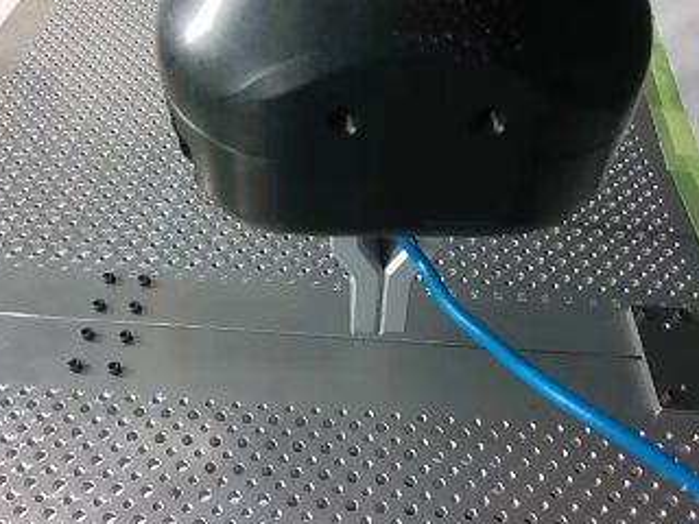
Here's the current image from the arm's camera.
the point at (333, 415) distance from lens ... 49.1 centimetres
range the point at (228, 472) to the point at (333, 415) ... 8.6 centimetres
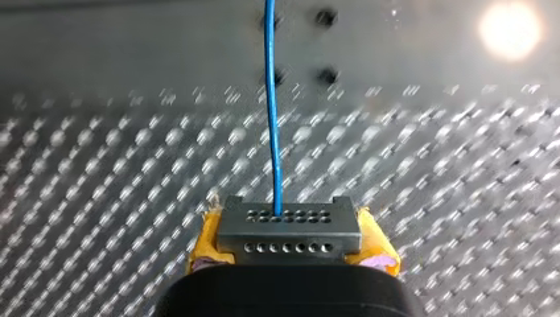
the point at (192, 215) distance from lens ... 26.7 centimetres
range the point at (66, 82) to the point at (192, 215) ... 11.3 centimetres
